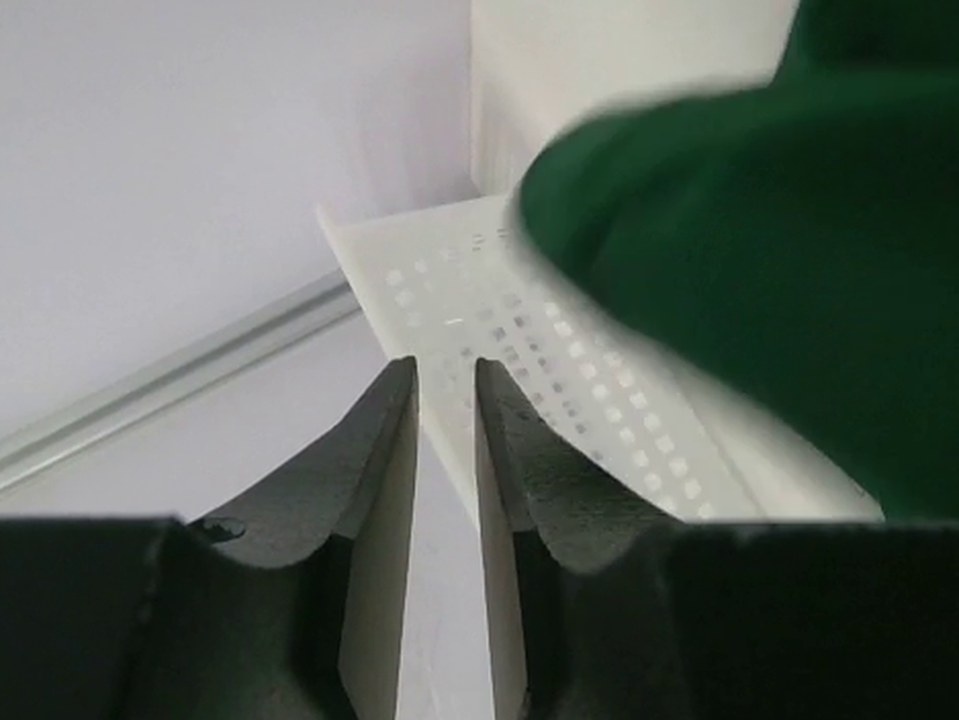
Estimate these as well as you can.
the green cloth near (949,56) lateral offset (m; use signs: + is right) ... +0.090
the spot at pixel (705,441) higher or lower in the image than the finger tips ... lower
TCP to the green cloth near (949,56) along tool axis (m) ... 0.038
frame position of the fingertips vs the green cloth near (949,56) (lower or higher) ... lower
